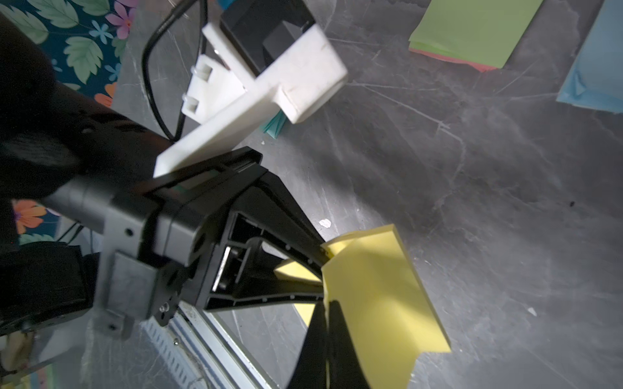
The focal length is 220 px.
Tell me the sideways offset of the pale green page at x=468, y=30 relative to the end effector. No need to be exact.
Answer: Looks like 11 centimetres to the right.
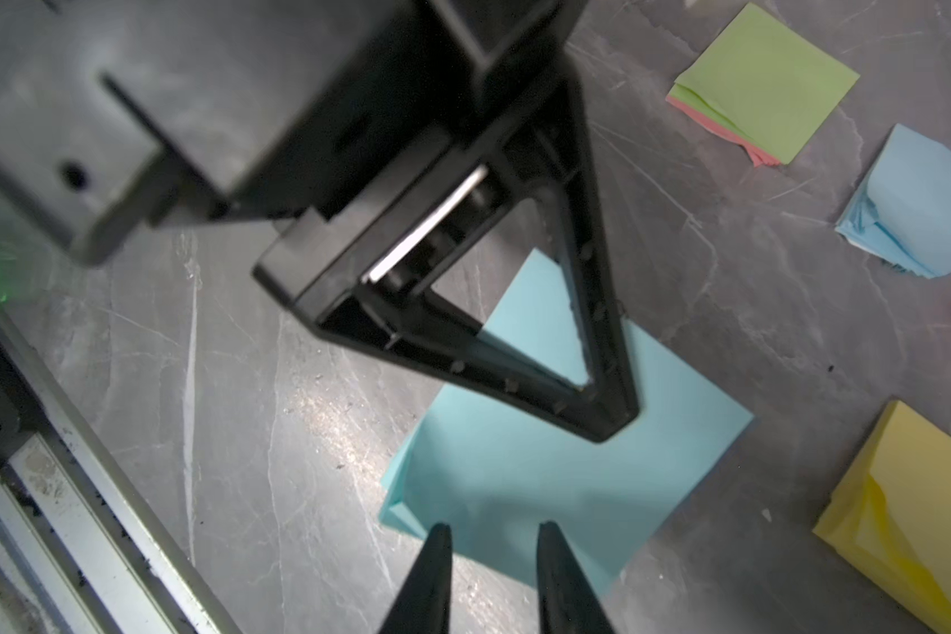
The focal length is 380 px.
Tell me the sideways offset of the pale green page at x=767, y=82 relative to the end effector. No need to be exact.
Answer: Looks like 16 centimetres to the right.
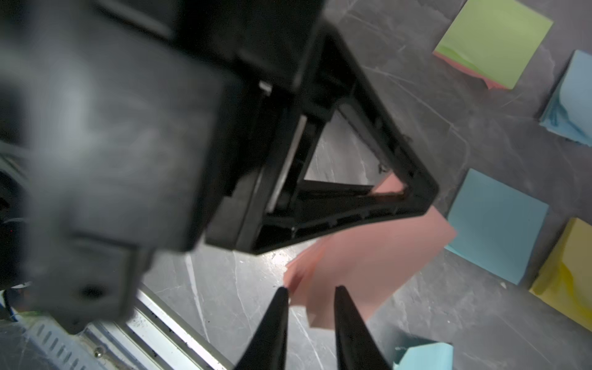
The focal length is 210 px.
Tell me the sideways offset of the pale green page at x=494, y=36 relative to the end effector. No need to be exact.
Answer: Looks like 18 centimetres to the right.
